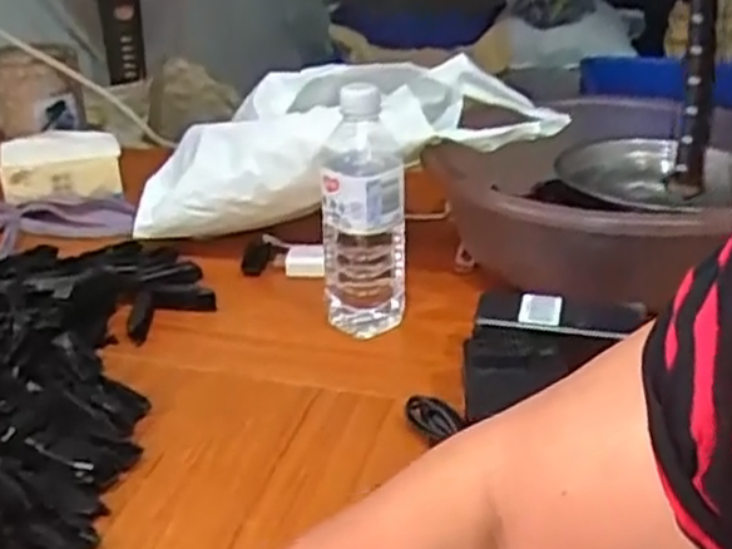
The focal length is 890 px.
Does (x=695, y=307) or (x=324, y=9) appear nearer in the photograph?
(x=695, y=307)

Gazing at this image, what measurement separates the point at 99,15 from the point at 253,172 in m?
1.014

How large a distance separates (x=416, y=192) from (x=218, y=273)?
219 millimetres

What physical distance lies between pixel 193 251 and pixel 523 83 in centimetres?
135.0

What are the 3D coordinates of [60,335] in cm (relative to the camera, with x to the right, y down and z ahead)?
(-24.9, 5.0, 71.7)

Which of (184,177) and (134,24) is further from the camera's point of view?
(134,24)

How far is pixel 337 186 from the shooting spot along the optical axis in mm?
688

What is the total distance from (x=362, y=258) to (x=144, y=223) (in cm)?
26.2

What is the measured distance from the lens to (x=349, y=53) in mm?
2188

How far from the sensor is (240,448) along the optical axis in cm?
61.6

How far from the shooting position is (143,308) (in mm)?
755

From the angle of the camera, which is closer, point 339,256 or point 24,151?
point 339,256

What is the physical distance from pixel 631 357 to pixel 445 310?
1.608 feet

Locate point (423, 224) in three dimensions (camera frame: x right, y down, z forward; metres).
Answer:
(0.061, -0.053, 0.948)

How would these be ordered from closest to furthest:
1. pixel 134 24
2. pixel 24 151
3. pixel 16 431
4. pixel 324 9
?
pixel 16 431 < pixel 24 151 < pixel 134 24 < pixel 324 9

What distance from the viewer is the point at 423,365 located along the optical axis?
2.352 ft

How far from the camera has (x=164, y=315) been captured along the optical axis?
2.568ft

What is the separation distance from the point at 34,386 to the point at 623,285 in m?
0.483

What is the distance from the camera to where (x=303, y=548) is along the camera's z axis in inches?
13.84

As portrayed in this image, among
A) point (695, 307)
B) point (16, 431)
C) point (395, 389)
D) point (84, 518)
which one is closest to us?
point (695, 307)

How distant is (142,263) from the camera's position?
0.855 m

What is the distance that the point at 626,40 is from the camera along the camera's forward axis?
2259 millimetres

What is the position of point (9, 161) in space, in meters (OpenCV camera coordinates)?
(-0.399, -0.127, 0.983)
